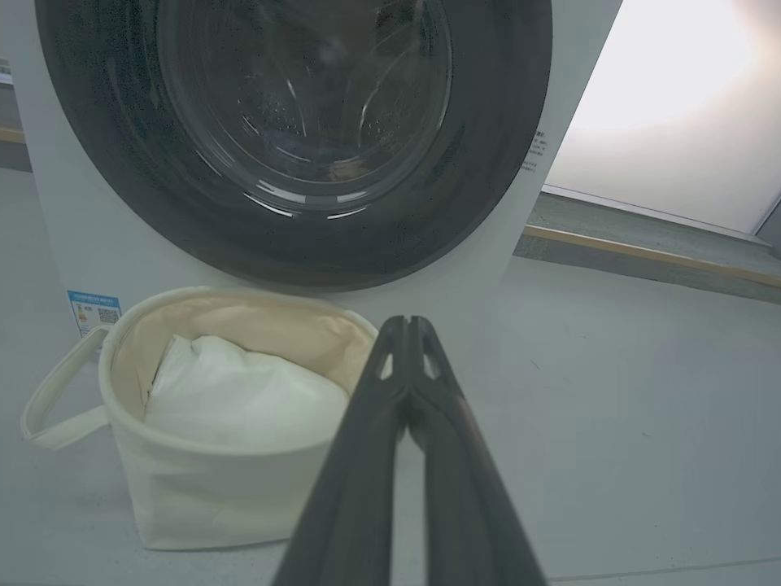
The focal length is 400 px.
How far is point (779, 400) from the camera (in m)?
0.984
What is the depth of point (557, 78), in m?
0.430
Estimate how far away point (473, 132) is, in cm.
43.3
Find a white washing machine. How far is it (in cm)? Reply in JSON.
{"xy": [291, 145], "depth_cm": 49.4}
